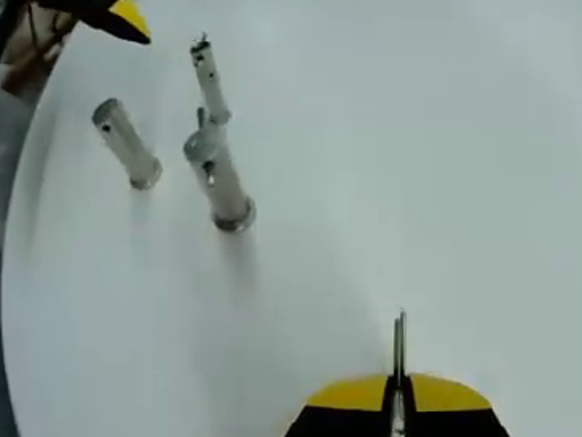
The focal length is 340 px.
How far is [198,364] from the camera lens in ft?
0.534

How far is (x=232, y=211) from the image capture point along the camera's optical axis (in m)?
0.176

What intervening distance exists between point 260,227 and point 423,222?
0.095 meters

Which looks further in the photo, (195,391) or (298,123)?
(298,123)

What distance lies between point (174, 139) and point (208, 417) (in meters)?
0.179

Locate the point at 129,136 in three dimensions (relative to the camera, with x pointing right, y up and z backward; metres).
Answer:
(-0.095, 0.045, -0.174)

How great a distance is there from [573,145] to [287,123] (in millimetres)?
234

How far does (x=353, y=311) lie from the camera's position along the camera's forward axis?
0.549 ft

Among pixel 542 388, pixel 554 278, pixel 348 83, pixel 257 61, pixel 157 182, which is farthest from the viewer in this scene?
pixel 257 61

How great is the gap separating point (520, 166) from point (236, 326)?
21.4 cm

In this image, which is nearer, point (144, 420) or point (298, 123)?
point (144, 420)

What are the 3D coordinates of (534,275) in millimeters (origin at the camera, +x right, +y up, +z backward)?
(144, -35, -162)

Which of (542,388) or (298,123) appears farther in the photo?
(298,123)

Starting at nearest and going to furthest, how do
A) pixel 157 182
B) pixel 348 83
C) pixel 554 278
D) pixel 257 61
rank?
pixel 554 278 → pixel 157 182 → pixel 348 83 → pixel 257 61

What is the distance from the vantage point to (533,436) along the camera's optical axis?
0.120 m

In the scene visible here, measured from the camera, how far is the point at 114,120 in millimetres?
159

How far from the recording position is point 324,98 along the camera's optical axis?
0.237 meters

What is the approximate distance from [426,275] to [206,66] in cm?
17.6

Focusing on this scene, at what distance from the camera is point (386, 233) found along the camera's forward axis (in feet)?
0.607

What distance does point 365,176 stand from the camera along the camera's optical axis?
203mm

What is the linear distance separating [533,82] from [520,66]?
25mm

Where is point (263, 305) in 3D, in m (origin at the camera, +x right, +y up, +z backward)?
(-0.016, -0.045, -0.174)

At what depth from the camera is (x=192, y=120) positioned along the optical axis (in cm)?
23.9
